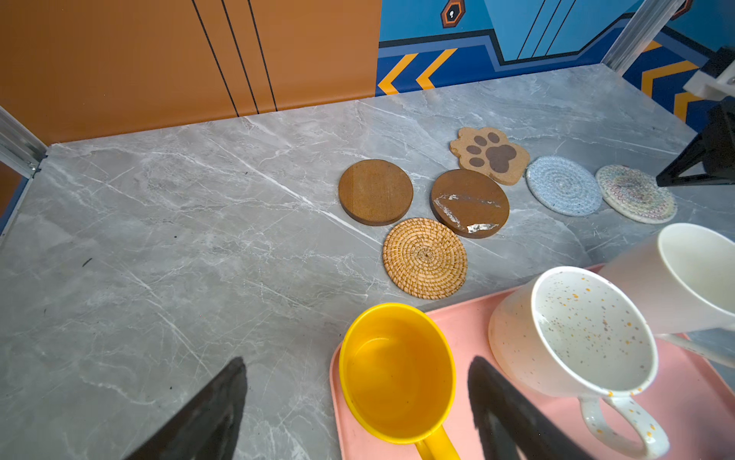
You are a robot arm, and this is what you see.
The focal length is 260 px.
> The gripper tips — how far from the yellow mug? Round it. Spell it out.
Nineteen centimetres
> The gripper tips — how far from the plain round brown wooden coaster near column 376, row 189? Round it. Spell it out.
Thirty centimetres
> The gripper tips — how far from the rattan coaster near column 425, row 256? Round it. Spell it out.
Twenty-five centimetres
